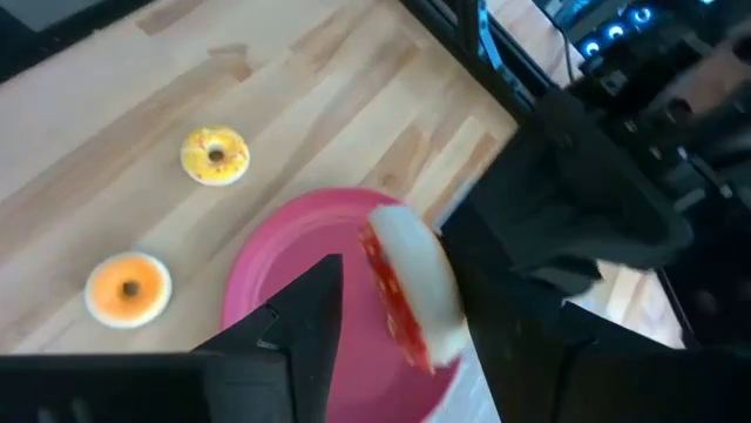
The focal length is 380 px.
Relative to the point where the closed fingertips meet, find the position of the small orange-and-white toy donut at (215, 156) along the camera axes x right, y down, z forward. Give the answer in cm.
Answer:
(-13.1, -5.9, 18.5)
